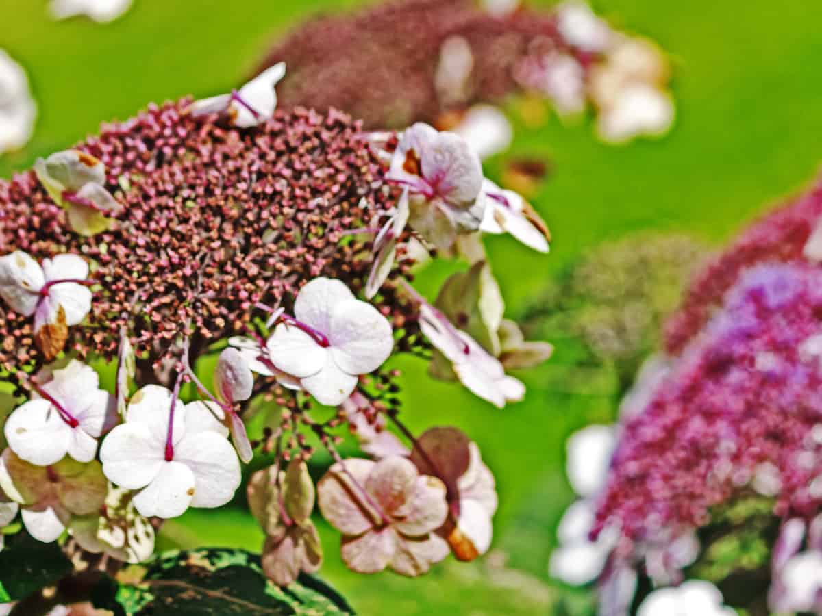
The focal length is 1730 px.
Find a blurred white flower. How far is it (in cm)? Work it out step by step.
Location: (246, 100)
Opposite edges: (194, 115), (284, 75)
Span in pixels = √((284 − 194)² + (115 − 75)²) = 98 px
Real span ≈ 2.5 cm
Depth = focal length × real span / span in pixels = 1730 × 2.5 / 98 = 44.1 cm
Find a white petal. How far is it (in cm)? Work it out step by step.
Location: (209, 467)
Opposite edges: (197, 434), (223, 504)
Span in pixels = √((223 − 197)² + (504 − 434)²) = 75 px
Real span ≈ 1.7 cm
Depth = focal length × real span / span in pixels = 1730 × 1.7 / 75 = 39.2 cm
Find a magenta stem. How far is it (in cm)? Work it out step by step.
Location: (172, 419)
Opposite edges: (167, 460), (178, 374)
Span in pixels = √((178 − 167)² + (460 − 374)²) = 87 px
Real span ≈ 1.9 cm
Depth = focal length × real span / span in pixels = 1730 × 1.9 / 87 = 37.8 cm
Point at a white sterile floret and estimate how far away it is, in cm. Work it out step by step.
Location: (171, 454)
Opposite edges: (116, 426), (235, 489)
Span in pixels = √((235 − 116)² + (489 − 426)²) = 135 px
Real span ≈ 3.0 cm
Depth = focal length × real span / span in pixels = 1730 × 3.0 / 135 = 38.4 cm
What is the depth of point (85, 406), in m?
0.396
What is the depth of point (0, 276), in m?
0.395
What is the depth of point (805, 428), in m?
0.584
